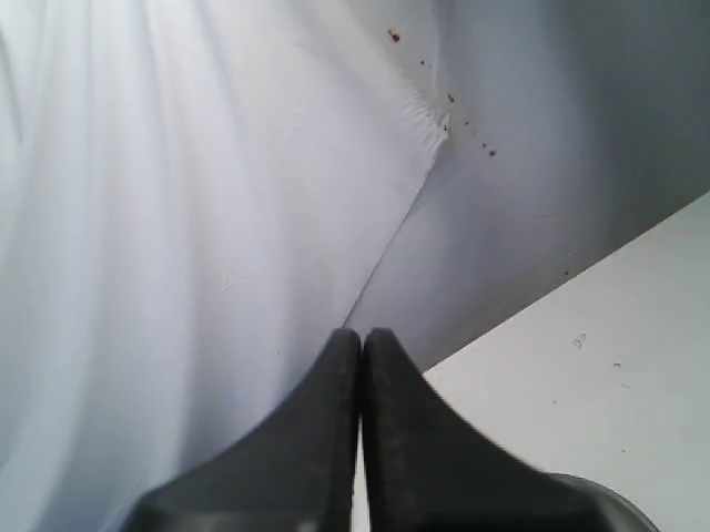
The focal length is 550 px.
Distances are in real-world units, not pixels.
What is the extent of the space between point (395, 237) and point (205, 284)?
34.7cm

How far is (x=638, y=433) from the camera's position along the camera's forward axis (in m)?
0.41

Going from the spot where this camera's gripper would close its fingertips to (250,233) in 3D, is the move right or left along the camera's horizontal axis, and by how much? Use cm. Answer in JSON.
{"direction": "left", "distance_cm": 18.1}

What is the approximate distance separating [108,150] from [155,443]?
0.56 m

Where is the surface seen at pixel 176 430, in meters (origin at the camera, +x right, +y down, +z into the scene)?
(-0.338, 0.357, 1.052)

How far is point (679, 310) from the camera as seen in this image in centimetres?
50.2

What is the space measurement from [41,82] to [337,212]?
534mm

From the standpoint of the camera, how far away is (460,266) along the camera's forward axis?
950 mm

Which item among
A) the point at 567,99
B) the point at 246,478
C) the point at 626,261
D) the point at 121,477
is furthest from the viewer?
the point at 121,477

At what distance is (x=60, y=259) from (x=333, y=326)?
1.625ft

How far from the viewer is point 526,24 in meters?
0.83

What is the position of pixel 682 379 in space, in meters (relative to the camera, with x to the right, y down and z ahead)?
(0.256, 0.106, 0.430)

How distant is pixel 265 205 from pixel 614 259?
54.4cm

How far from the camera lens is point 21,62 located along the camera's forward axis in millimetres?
915

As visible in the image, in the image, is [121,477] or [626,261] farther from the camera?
[121,477]

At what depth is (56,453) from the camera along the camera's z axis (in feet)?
3.50

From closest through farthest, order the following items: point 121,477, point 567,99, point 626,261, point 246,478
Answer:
1. point 246,478
2. point 626,261
3. point 567,99
4. point 121,477

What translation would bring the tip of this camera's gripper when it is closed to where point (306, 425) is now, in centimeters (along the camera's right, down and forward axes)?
(-0.8, -0.7, -4.0)

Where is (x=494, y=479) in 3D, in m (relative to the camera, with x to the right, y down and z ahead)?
(0.015, 0.026, 0.061)

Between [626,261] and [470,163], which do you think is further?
[470,163]

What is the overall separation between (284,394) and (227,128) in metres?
0.49

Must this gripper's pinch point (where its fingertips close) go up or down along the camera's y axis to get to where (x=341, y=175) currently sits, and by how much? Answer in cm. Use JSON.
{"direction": "up", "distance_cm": 14.8}

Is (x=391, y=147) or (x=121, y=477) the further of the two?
(x=121, y=477)

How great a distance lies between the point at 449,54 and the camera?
85.2cm

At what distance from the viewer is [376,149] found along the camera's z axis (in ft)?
2.94

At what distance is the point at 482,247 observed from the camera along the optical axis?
0.94 metres

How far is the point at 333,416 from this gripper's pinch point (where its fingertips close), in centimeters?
3.6
